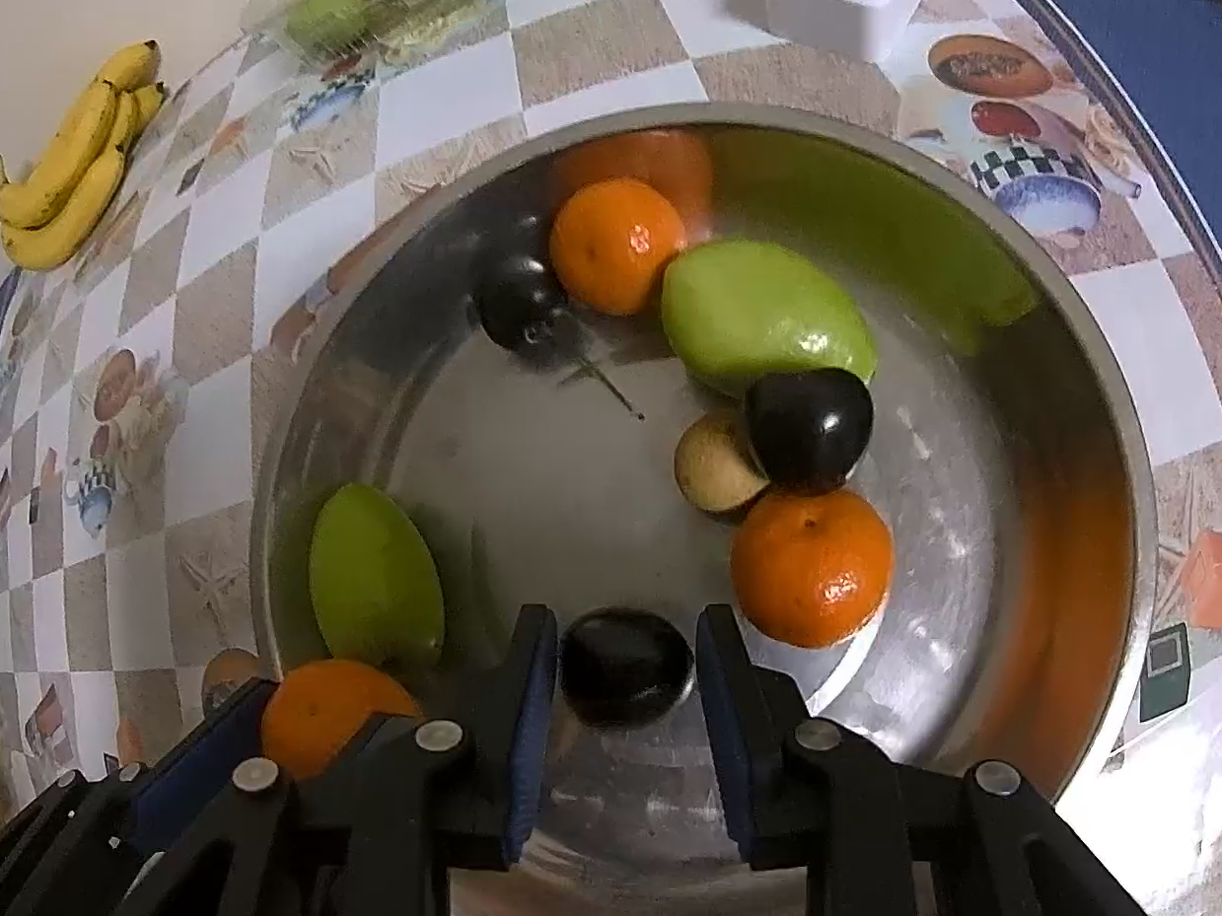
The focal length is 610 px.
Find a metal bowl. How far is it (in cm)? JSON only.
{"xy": [1004, 468], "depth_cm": 13.3}
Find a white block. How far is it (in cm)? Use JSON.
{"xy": [823, 10], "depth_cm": 15.8}
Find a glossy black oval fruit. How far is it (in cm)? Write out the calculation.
Position in the image: (807, 424)
Edge pixels: (748, 438), (872, 426)
Apparent size = √((872 - 748)² + (438 - 426)²) = 125 px
Actual size ≈ 2.5 cm
Distance from the camera = focal length · actual size / apparent size = 610 · 2.5 / 125 = 12.2 cm
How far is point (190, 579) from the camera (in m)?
0.203
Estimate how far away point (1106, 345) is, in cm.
10.5
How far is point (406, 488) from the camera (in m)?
0.178
